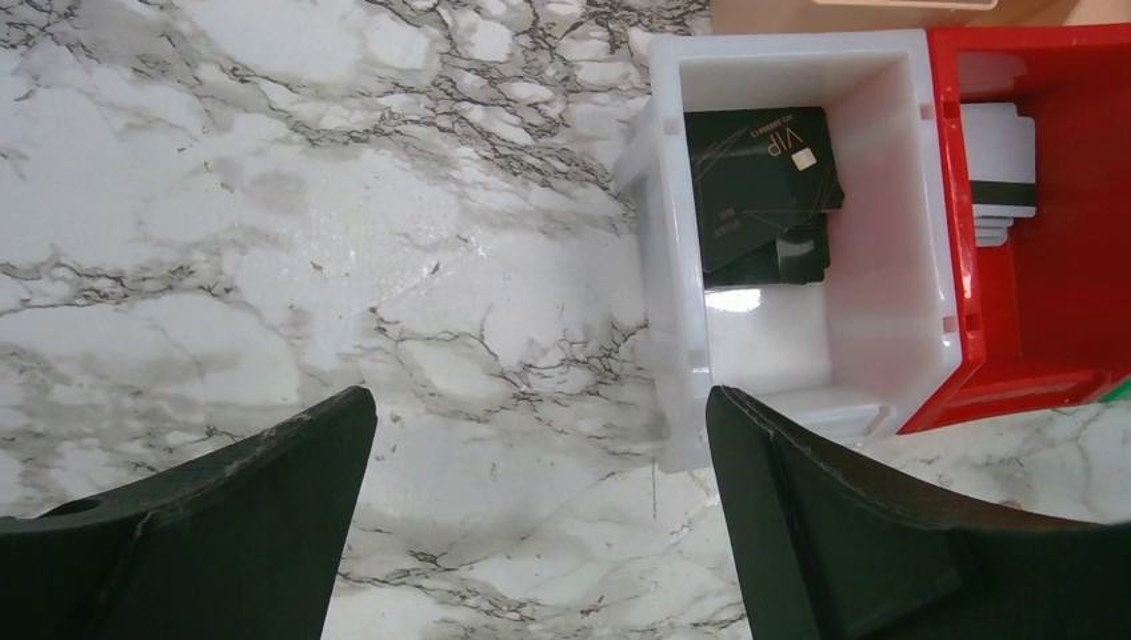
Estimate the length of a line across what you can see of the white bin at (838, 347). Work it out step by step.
Physical size ≈ 12.9 cm
Opposite edges: (642, 257), (946, 223)
Apparent size = √((946 − 642)² + (257 − 223)²) = 306 px
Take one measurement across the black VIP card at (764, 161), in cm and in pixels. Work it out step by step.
Physical size ≈ 6.5 cm
Opposite edges: (758, 109), (774, 239)
Apparent size = √((774 − 758)² + (239 − 109)²) = 131 px
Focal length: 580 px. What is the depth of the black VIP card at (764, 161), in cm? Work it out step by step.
Depth = focal length × physical size ÷ apparent size = 580 × 6.5 ÷ 131 = 28.8 cm
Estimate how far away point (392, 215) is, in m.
0.279
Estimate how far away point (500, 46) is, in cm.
28.8
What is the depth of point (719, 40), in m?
0.221
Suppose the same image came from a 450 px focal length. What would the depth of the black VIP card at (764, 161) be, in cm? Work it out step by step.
Depth = focal length × physical size ÷ apparent size = 450 × 6.5 ÷ 131 = 22.3 cm
